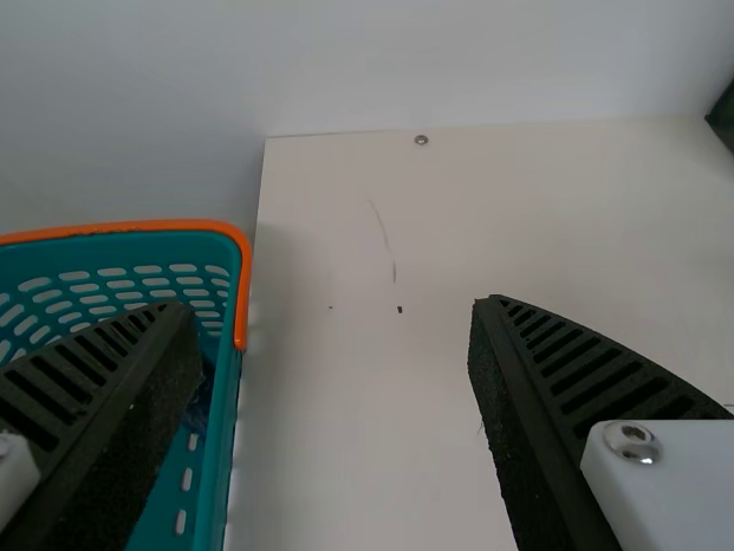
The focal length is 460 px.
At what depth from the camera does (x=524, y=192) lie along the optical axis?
0.450m

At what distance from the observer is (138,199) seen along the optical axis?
1.872 feet

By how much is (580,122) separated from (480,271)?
23.4cm

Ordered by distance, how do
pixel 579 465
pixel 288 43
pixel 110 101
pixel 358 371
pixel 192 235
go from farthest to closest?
pixel 110 101
pixel 288 43
pixel 192 235
pixel 358 371
pixel 579 465

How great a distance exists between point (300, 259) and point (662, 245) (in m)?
0.326

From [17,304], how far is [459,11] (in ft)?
1.585

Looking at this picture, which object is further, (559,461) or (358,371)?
(358,371)

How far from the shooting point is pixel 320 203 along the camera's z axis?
0.451m

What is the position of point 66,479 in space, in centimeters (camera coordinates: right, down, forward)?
(-4.4, 3.0, 6.7)

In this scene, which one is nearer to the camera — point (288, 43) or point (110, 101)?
point (288, 43)

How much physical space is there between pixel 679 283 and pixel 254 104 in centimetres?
42.9

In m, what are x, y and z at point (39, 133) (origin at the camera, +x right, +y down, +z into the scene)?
(-0.350, -0.152, 0.484)

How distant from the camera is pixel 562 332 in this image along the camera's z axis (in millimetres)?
99

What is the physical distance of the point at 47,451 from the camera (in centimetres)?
7.3

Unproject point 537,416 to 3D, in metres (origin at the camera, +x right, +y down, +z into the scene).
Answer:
(0.030, 0.025, 0.080)

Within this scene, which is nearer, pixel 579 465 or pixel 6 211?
pixel 579 465

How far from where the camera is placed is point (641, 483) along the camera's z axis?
0.061 m

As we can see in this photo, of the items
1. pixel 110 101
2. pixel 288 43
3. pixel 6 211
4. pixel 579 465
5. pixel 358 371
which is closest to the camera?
pixel 579 465

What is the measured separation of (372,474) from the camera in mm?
317

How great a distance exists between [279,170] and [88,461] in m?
0.433

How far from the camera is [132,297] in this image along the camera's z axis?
46.0 centimetres

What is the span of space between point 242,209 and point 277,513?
391mm

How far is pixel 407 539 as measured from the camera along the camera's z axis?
0.969 ft
